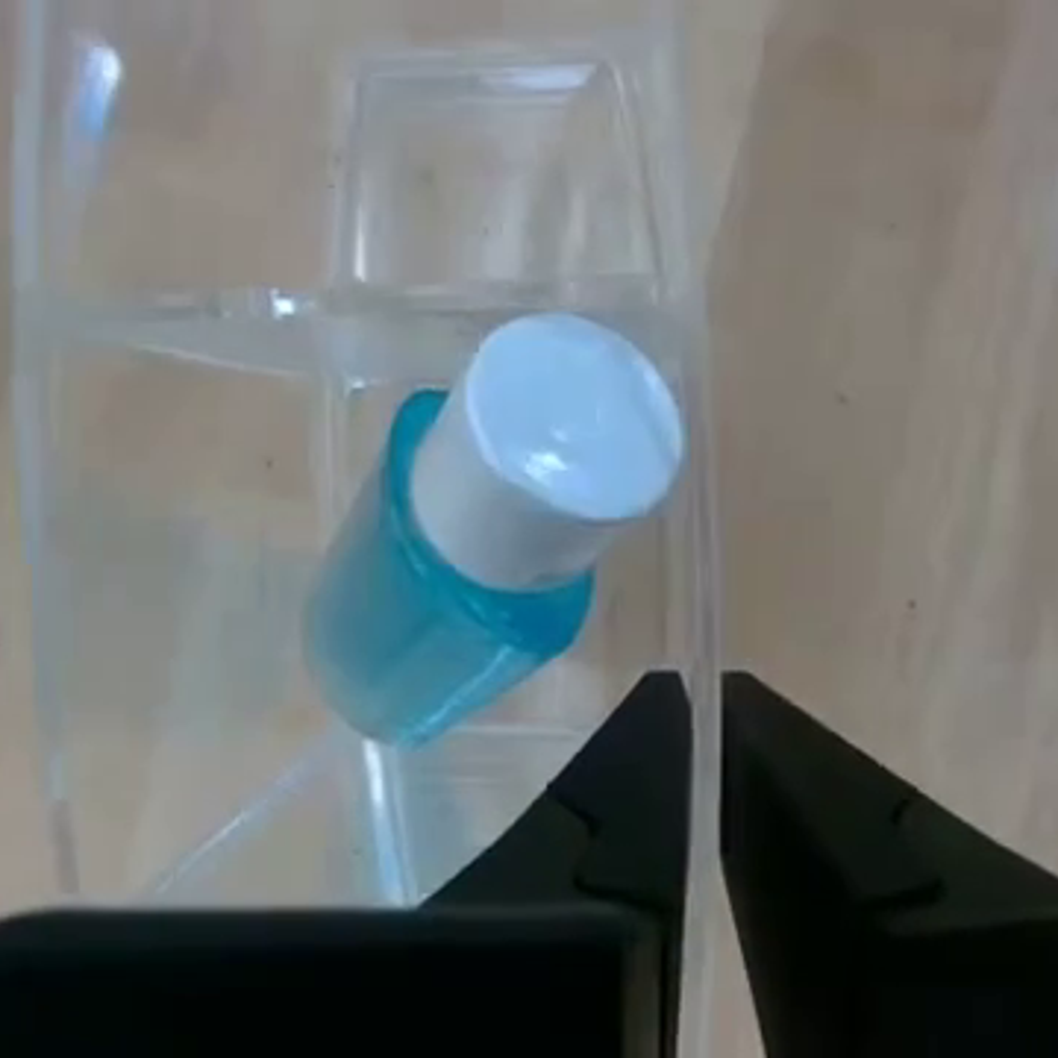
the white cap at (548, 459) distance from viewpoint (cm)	9
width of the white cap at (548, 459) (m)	0.02
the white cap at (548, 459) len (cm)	3
